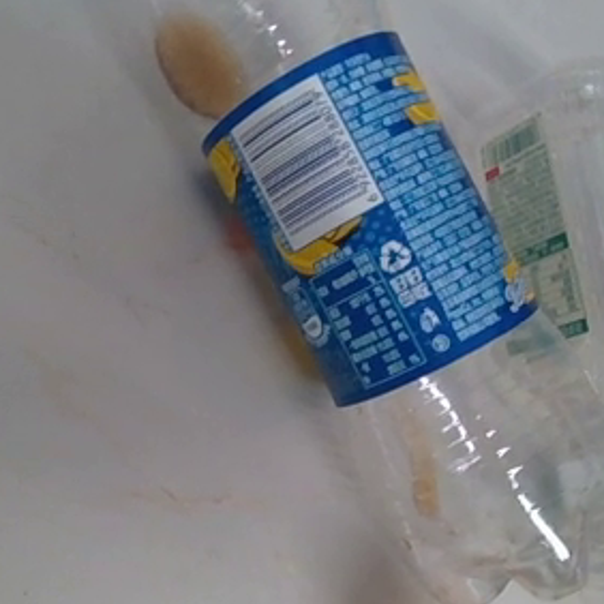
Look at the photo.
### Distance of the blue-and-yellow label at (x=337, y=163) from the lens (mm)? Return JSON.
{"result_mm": 191}

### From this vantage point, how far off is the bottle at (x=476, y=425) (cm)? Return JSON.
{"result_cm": 19}

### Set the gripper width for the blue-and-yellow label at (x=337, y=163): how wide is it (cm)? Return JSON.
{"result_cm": 5}

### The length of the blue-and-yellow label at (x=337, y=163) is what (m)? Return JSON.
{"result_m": 0.08}

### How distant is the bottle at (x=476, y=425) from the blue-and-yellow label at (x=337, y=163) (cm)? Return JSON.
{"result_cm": 7}

